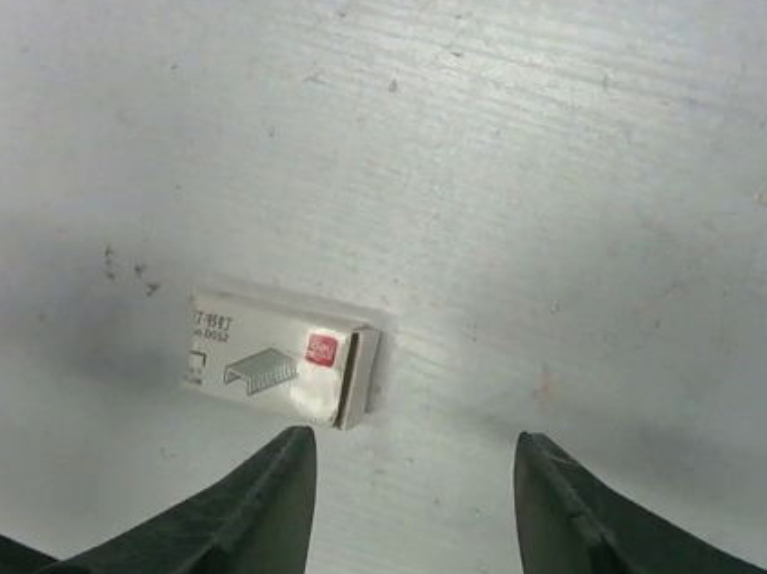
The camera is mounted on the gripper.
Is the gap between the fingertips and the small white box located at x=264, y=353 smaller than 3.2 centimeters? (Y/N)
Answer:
N
